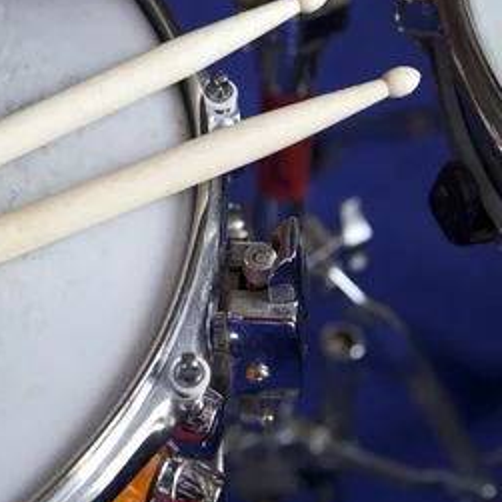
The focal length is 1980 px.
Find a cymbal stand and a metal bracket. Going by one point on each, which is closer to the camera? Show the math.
Cymbal stand: pixel (299, 39), depth ≈ 104.0 cm
Metal bracket: pixel (269, 315), depth ≈ 79.3 cm
Compare the depths: 79.3 < 104.0
Answer: metal bracket
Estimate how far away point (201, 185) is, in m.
0.803
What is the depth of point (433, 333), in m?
1.338
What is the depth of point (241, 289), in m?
0.800
